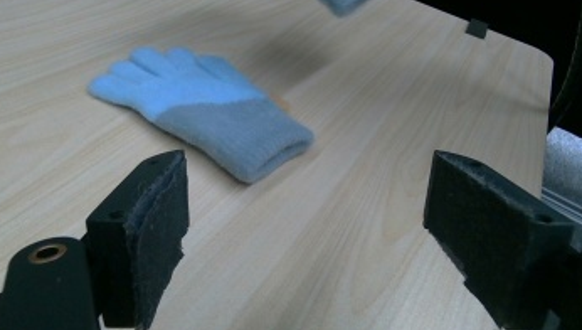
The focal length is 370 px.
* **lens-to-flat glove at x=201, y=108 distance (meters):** 0.205
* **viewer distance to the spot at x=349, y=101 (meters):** 0.263
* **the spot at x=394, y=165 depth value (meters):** 0.225
